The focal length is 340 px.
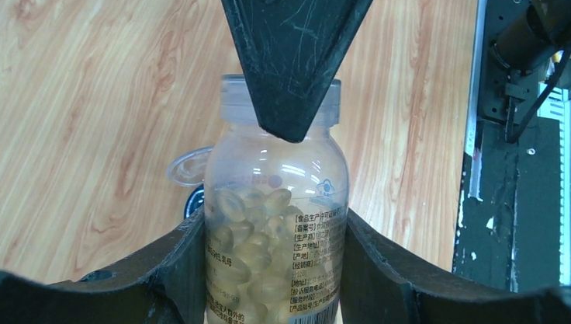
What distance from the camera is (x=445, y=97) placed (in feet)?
1.379

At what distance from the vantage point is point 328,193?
0.334 feet

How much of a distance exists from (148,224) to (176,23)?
9.70 inches

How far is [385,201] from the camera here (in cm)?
37.3

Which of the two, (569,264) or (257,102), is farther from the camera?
(569,264)

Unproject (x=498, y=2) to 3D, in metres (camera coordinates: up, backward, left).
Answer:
(0.217, -0.465, -0.291)

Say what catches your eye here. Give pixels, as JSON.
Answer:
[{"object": "clear pill bottle", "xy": [278, 238]}, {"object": "clear round lid", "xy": [188, 168]}]

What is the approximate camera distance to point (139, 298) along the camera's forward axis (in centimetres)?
6.1

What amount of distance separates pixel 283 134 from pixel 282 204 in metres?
0.022

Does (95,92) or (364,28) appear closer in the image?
(95,92)

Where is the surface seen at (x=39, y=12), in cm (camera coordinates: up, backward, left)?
(18.0, -40.0, 29.8)

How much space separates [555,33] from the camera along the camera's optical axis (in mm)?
346

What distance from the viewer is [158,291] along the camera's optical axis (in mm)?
70

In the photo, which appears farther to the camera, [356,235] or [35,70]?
[35,70]

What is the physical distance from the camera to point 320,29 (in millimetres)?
82

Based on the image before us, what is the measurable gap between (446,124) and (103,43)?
0.423m

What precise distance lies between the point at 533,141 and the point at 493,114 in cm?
5.9

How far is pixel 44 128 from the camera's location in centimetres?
35.9
